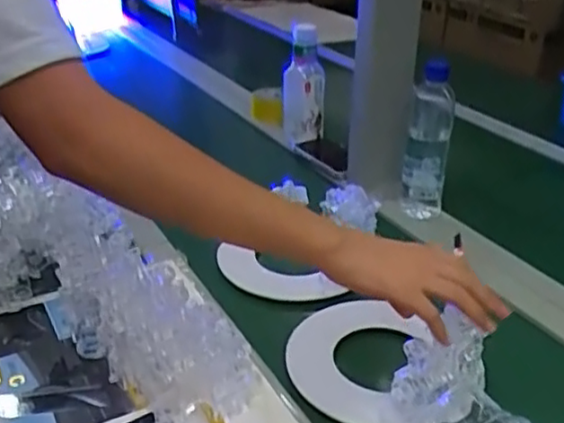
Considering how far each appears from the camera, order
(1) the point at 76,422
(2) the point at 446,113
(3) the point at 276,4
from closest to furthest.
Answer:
(1) the point at 76,422 < (2) the point at 446,113 < (3) the point at 276,4

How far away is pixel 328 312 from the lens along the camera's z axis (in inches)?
30.18

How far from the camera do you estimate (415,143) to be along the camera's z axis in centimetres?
91.4

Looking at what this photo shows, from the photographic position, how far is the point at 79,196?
78.3 centimetres

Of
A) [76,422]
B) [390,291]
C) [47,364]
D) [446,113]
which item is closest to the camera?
[390,291]

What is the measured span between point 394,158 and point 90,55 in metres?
0.934

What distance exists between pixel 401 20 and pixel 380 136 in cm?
17.3

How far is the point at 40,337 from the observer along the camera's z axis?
724 mm

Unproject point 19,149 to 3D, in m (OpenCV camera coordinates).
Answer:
(-0.389, -0.092, 1.001)

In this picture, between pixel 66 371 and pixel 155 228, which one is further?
pixel 155 228

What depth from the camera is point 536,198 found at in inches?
45.28

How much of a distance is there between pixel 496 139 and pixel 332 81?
0.935 feet

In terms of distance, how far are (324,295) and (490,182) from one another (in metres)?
0.469

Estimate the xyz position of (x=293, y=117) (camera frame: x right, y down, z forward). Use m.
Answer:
(0.019, -0.160, 1.151)

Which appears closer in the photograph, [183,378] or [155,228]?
[183,378]

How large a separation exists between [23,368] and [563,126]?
984 millimetres

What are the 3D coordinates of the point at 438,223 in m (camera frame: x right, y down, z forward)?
(0.220, 0.016, 0.949)

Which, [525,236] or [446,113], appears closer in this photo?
[446,113]

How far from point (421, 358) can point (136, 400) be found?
263mm

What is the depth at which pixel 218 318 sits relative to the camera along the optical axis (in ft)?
2.093

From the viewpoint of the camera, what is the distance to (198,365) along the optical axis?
0.574 m

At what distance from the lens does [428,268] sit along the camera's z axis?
53.5 cm

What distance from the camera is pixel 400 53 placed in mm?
884
